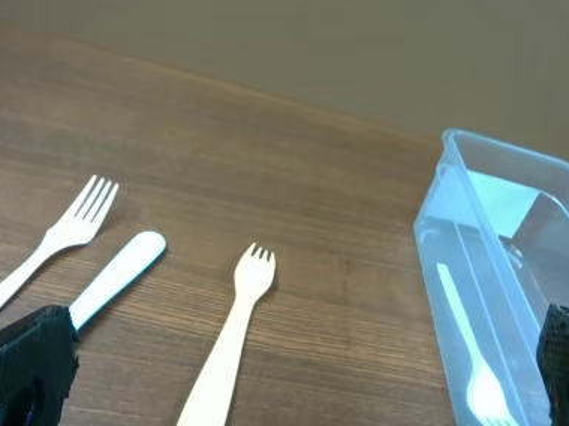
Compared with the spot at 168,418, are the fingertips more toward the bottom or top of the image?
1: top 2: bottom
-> 1
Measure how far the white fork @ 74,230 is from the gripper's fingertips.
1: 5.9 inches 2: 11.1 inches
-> 2
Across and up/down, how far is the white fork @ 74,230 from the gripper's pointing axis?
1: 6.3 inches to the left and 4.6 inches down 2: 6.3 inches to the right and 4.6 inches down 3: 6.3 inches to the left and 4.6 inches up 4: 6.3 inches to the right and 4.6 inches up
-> 1
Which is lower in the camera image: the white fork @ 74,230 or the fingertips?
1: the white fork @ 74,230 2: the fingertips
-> 2
